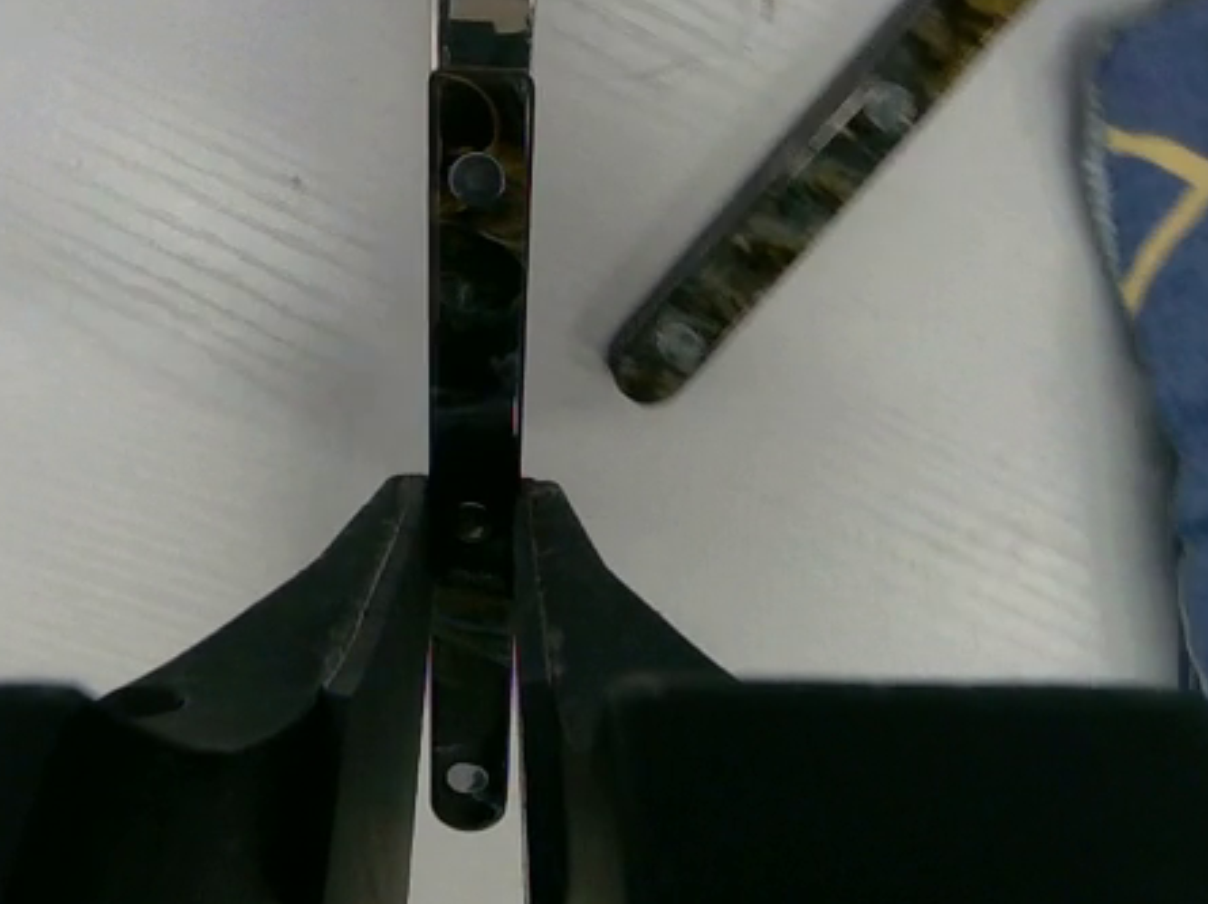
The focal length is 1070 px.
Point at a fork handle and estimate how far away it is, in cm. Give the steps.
Position in the image: (479, 310)
Edge pixels: (430, 449), (517, 449)
Size in the image = 517 - 430 = 87 px
Real size ≈ 1.1 cm
Distance = focal length × real size / size in the image = 1070 × 1.1 / 87 = 13.5 cm
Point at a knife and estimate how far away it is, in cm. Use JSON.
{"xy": [921, 52], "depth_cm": 15.0}
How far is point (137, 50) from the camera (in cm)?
15.2
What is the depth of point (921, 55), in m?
0.150
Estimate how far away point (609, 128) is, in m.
0.159
